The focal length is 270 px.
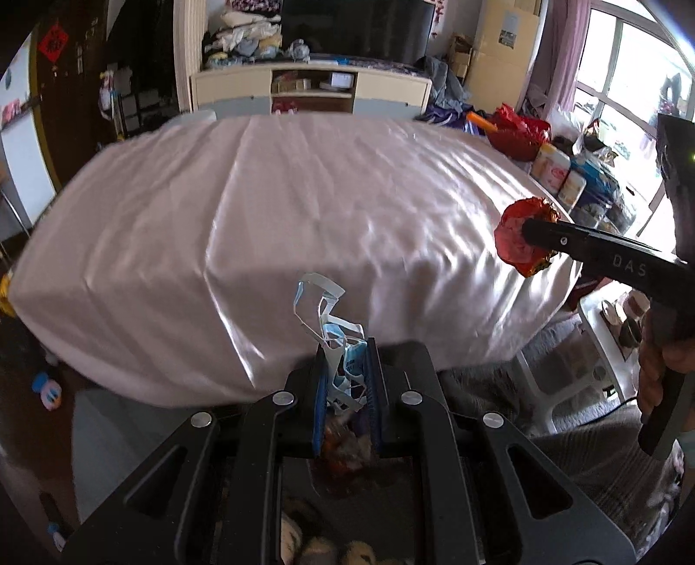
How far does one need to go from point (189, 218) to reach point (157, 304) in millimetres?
103

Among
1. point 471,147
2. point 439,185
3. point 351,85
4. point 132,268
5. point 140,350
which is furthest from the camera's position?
point 351,85

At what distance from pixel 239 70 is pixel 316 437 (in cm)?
173.1

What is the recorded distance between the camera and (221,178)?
32.2 centimetres

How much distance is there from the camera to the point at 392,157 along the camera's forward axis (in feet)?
1.404

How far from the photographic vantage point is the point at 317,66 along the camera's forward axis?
1.216 metres

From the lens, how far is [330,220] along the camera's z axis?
11.20 inches

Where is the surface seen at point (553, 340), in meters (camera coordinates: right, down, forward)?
(0.673, 0.196, 0.673)

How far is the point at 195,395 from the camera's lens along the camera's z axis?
0.347m

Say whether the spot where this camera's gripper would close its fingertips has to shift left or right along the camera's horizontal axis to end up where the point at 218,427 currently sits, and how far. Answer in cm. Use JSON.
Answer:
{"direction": "left", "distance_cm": 3.7}

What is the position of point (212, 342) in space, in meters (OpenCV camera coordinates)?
(-0.158, 0.073, 0.277)

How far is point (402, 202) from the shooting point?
0.328m

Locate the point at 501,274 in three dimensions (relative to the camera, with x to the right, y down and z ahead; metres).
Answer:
(0.203, -0.008, 0.314)

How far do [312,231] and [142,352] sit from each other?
0.272 meters

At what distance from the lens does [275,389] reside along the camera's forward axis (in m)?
0.370

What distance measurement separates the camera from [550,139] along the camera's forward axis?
0.500m

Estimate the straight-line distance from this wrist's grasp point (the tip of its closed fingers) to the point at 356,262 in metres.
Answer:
0.133

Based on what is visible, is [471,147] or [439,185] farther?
[471,147]

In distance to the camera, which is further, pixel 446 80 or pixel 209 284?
pixel 446 80

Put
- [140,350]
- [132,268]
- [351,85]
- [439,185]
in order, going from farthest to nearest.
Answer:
[351,85] > [439,185] > [140,350] > [132,268]

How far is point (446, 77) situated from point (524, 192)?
1.625 m

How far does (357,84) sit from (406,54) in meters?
0.662

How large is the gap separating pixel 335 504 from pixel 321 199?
1.621ft

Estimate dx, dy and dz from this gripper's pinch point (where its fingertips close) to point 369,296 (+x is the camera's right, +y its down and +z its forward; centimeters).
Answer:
(2.2, -1.8, 15.4)

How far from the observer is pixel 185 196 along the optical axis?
0.946 ft

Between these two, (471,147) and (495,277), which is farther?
(471,147)

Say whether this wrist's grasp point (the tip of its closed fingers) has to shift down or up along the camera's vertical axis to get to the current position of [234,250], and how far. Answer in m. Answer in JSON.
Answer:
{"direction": "up", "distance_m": 0.063}
